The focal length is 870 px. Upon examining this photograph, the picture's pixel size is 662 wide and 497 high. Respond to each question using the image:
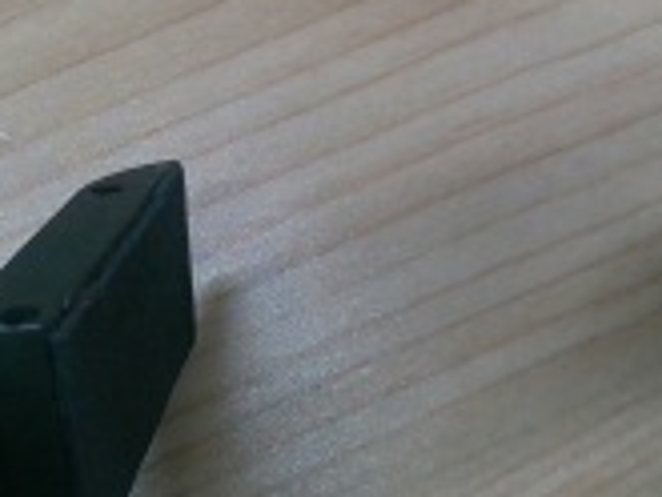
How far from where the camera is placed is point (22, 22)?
131mm

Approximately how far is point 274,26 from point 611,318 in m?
0.064

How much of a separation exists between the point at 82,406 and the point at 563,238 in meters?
0.068

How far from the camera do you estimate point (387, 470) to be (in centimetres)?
10.4

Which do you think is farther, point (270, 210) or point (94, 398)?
point (270, 210)

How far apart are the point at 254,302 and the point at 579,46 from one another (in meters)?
0.061

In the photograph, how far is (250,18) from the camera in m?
0.130

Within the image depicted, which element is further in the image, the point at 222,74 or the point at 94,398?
the point at 222,74

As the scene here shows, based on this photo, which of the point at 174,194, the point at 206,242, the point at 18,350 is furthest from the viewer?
the point at 206,242

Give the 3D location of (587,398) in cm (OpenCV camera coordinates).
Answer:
(3.1, 1.8, 10.6)

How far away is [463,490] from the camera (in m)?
0.103

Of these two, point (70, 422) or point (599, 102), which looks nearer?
point (70, 422)

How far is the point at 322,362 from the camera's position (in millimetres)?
110

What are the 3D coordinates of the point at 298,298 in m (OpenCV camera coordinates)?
(-0.004, 0.006, 0.113)

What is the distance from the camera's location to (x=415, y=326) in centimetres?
11.1

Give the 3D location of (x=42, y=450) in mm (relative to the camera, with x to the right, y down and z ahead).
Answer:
(-22, 15, 70)

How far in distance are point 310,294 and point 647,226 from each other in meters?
0.046

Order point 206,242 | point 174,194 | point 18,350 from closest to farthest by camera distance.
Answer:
point 18,350
point 174,194
point 206,242

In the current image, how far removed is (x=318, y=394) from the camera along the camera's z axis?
0.108 m

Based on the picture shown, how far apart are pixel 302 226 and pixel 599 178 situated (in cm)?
4.1

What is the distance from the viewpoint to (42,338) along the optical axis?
0.067 m

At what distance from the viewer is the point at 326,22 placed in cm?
12.9

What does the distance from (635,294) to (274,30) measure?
0.064 m
